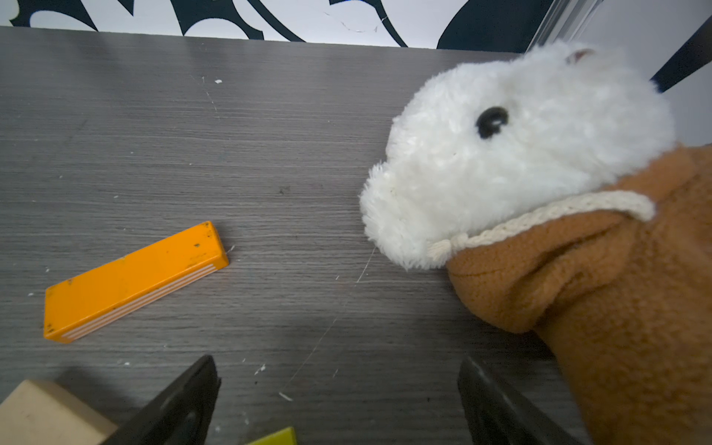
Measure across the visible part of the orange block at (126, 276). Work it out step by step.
Actual size ≈ 3.0 cm
Edge pixels: (118, 259), (141, 306)
Size in pixels = √((141 - 118)² + (306 - 259)²) = 52 px
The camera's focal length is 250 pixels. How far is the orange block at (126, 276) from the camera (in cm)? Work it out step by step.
Distance from the camera = focal length × actual size / size in pixels = 250 × 3.0 / 52 = 14.4 cm
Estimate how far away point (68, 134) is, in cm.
22.8
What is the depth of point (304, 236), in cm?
17.4
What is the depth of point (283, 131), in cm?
24.3
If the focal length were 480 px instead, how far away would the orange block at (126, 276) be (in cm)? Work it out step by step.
Distance from the camera = focal length × actual size / size in pixels = 480 × 3.0 / 52 = 27.7 cm
